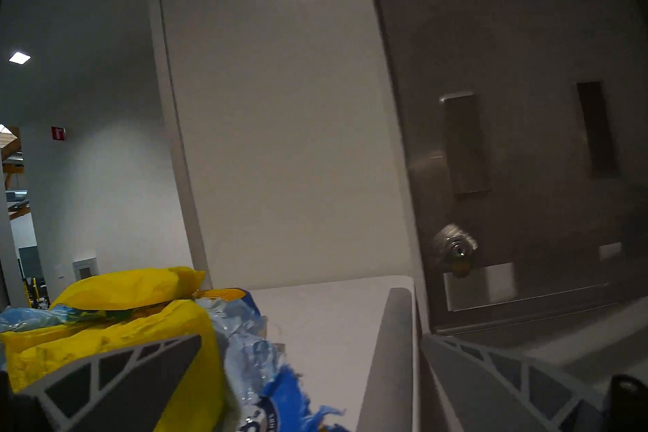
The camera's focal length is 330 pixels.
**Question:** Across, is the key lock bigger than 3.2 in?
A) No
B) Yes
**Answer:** A) No

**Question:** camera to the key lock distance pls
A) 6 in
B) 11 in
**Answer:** B) 11 in

